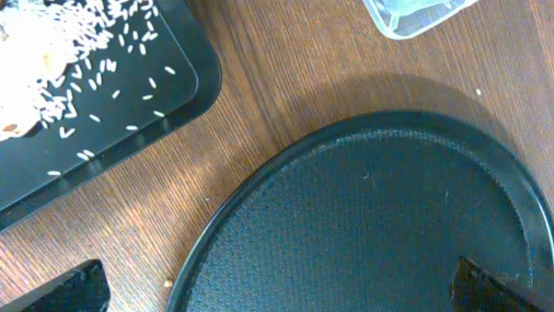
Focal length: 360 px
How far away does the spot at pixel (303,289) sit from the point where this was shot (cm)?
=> 26.9 cm
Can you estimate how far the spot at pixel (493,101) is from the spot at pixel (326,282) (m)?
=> 0.218 m
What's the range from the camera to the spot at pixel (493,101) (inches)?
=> 12.4 in
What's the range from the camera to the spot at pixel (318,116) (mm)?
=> 264 mm
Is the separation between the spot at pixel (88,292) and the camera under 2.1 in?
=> no
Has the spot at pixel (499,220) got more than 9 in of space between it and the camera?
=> yes
